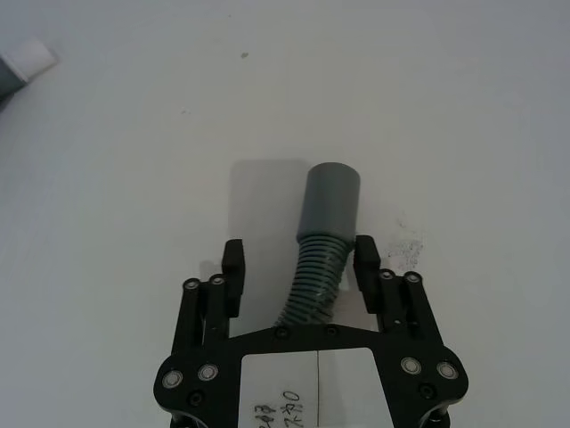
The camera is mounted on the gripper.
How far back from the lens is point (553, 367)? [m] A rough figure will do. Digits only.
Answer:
0.16
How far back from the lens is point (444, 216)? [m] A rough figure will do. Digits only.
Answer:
0.19
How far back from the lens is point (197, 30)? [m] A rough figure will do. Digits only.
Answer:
0.26
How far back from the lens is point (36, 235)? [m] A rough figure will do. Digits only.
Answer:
0.23
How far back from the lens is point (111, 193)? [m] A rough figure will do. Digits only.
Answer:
0.23
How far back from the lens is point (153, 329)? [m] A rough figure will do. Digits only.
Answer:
0.20
